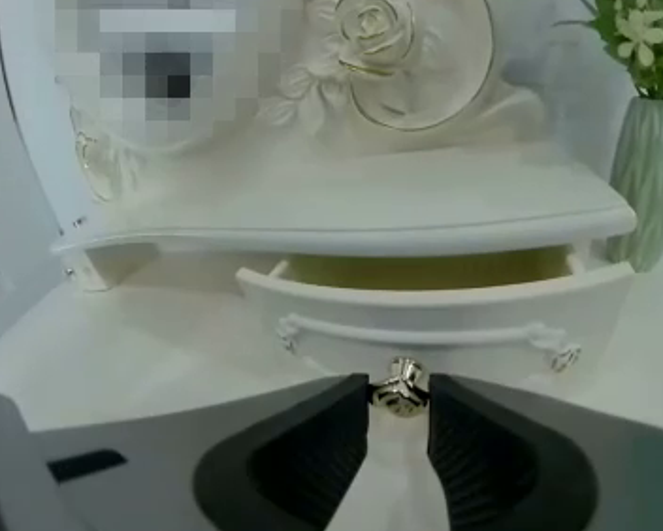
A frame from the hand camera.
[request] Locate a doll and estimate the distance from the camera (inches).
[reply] not in this picture
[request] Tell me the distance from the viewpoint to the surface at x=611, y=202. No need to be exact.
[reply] 3 inches
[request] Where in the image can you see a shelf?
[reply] x=356, y=208
